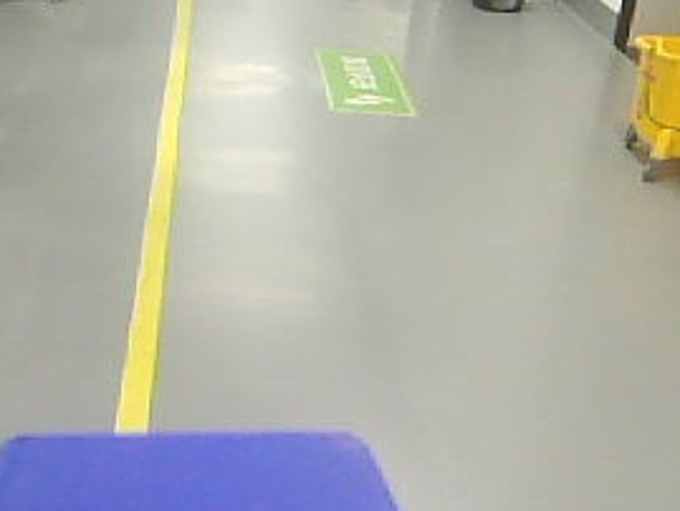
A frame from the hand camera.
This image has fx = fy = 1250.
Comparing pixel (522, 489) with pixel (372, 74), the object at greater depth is pixel (372, 74).
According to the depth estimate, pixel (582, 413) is 2.28 m from the camera.
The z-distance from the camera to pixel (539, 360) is 2.43 m.
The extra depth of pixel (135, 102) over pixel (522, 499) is 1.47 m.
